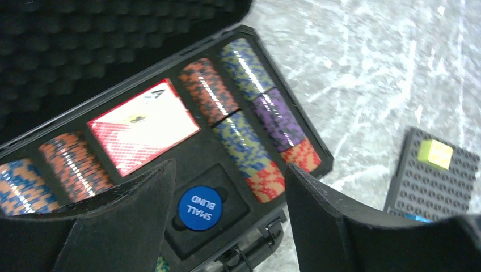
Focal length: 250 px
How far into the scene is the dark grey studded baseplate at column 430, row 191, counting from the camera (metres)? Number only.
0.366

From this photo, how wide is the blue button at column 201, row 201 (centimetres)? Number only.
4.9

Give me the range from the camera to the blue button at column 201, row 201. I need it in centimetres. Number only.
27.7

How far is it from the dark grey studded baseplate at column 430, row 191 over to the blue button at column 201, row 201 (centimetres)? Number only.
34.3

